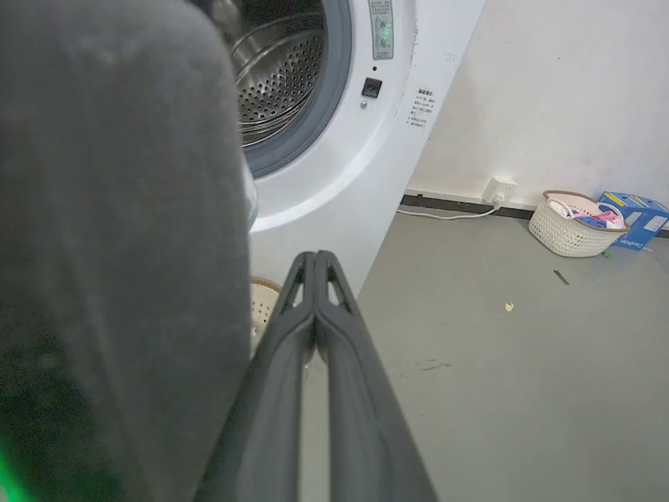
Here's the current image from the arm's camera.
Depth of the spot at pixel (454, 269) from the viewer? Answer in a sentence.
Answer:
The depth of the spot at pixel (454, 269) is 1030 millimetres.
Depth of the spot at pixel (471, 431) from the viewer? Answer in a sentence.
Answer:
The depth of the spot at pixel (471, 431) is 646 millimetres.
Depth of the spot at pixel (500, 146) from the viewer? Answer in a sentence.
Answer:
The depth of the spot at pixel (500, 146) is 1166 millimetres.
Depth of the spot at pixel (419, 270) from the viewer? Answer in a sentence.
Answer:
The depth of the spot at pixel (419, 270) is 983 millimetres.
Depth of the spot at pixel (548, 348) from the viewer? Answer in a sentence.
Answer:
The depth of the spot at pixel (548, 348) is 867 millimetres.
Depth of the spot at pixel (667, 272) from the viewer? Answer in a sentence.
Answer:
The depth of the spot at pixel (667, 272) is 1318 millimetres.
